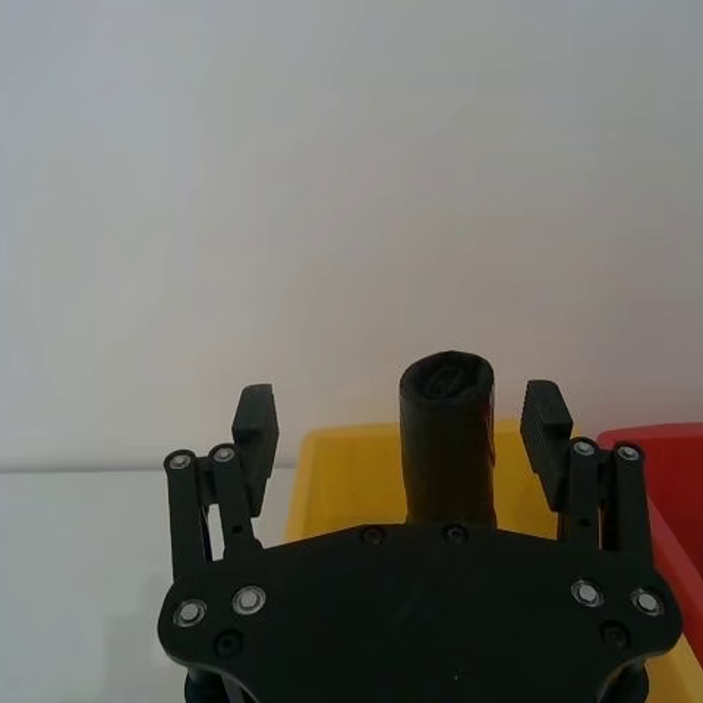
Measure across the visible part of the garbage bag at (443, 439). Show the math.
True size ≈ 4.1 cm
Endpoints: (401, 440), (493, 439)
Size in the image = √((493 − 401)² + (440 − 439)²) = 92 px
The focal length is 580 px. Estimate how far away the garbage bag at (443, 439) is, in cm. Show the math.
Distance from the camera = focal length × true size / size in the image = 580 × 4.1 / 92 = 25.8 cm
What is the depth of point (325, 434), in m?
0.410
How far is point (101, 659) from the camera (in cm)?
34.4
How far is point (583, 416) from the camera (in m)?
0.471
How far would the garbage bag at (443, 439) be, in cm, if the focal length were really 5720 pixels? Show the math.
Distance from the camera = focal length × true size / size in the image = 5720 × 4.1 / 92 = 254.9 cm
